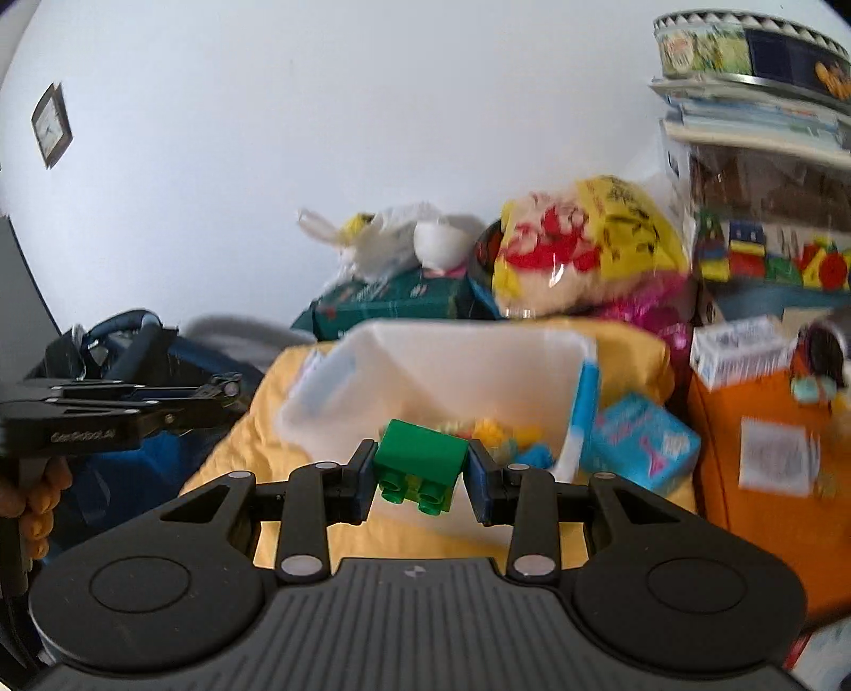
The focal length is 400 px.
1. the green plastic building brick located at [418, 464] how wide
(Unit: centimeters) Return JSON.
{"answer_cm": 2.6}
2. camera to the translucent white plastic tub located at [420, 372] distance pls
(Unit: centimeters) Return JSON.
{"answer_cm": 46.2}
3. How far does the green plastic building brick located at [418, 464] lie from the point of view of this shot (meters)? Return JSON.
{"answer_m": 0.120}
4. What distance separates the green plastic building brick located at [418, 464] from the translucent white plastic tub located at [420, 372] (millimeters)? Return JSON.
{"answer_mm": 343}
